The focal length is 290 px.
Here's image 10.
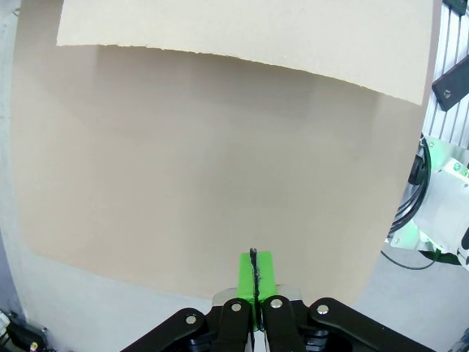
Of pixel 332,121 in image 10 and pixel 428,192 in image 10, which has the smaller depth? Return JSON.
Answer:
{"value": "pixel 332,121 in image 10"}
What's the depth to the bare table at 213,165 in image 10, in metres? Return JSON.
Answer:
{"value_m": 0.37}
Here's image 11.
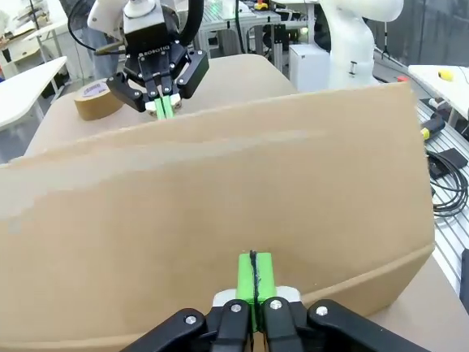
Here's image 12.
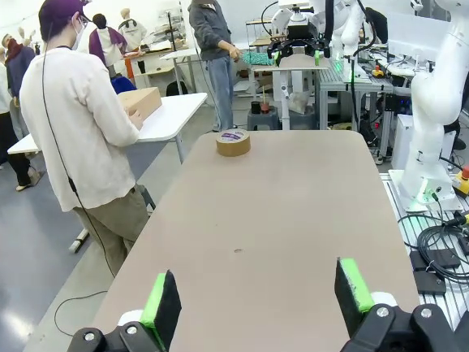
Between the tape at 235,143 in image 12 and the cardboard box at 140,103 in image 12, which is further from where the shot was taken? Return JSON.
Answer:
{"value": "cardboard box"}
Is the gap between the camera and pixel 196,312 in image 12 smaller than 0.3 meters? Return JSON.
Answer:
{"value": false}
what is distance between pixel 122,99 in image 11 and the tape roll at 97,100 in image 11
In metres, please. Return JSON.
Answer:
{"value_m": 0.29}
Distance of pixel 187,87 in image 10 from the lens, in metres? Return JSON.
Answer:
{"value_m": 0.34}
